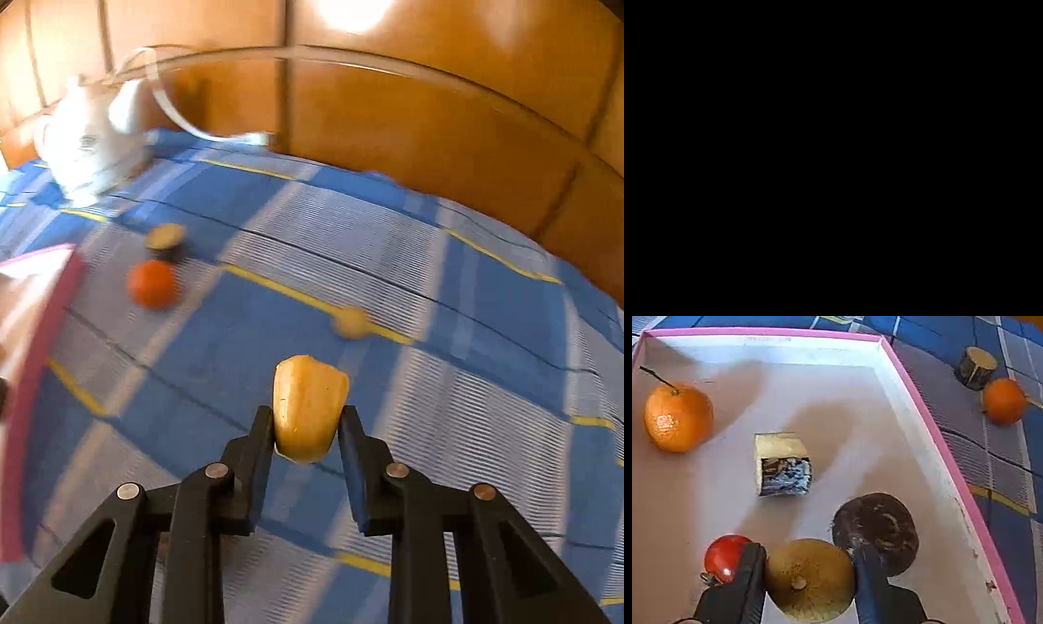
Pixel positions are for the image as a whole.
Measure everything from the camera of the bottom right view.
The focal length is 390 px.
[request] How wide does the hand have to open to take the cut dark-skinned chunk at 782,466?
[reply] 1.1 inches
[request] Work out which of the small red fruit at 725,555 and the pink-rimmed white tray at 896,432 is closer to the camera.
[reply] The small red fruit
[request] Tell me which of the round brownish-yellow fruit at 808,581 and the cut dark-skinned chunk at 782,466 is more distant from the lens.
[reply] The cut dark-skinned chunk
